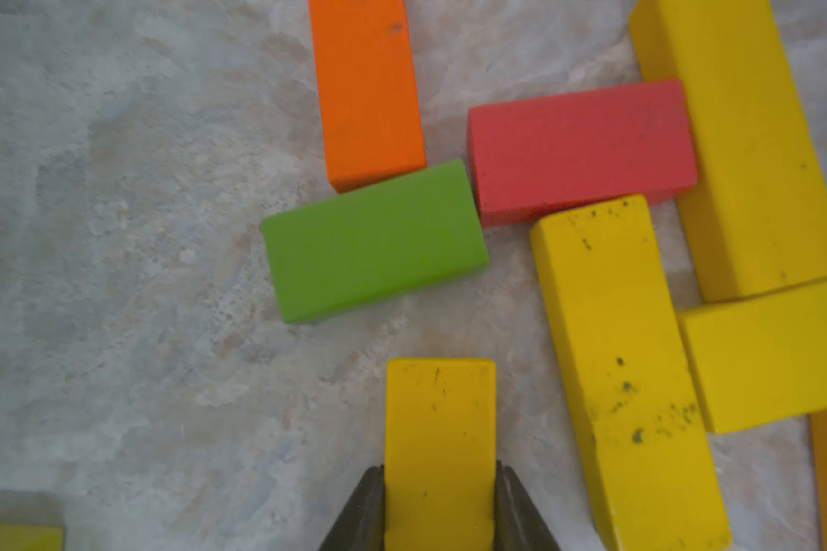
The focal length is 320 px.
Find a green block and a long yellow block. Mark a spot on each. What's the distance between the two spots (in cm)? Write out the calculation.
Green block: at (394, 238), depth ≈ 8.4 cm
Long yellow block: at (441, 489), depth ≈ 7.6 cm
Gap across the image ≈ 5.9 cm
Depth gap = 8.4 - 7.6 = 0.8 cm
Straight-line distance = √(gap across the image² + depth gap²) = √(5.9² + 0.8²) = 6.0 cm
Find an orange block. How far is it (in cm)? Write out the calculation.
Pixel: (362, 42)
Edge pixels: (319, 97), (415, 85)
Size in pixels = √((415 - 319)² + (97 - 85)²) = 97 px
Real size ≈ 2.7 cm
Depth = focal length · real size / size in pixels = 320 · 2.7 / 97 = 8.9 cm
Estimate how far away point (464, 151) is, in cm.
9.8
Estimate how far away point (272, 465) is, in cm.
9.4
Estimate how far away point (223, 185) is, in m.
0.100
